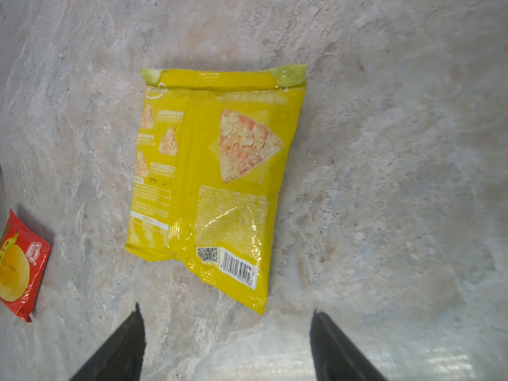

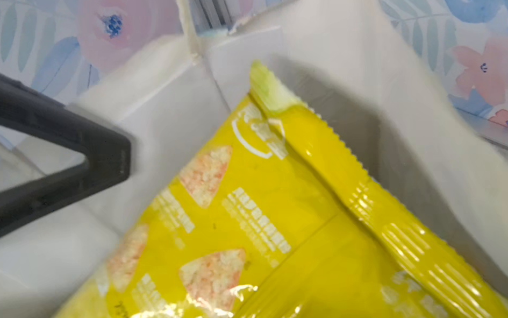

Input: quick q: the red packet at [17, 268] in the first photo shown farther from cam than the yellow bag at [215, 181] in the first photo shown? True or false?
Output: True.
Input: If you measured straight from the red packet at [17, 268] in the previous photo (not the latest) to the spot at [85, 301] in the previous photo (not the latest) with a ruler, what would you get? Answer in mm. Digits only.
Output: 105
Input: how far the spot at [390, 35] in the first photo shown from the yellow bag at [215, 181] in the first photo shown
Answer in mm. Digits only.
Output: 134
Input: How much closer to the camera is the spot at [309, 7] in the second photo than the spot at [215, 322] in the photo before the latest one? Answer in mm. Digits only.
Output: 65
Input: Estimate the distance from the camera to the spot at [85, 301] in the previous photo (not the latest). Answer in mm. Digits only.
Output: 237
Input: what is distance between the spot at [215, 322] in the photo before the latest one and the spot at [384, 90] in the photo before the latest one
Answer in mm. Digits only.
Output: 191
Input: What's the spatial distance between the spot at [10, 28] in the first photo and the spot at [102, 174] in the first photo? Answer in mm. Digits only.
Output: 271
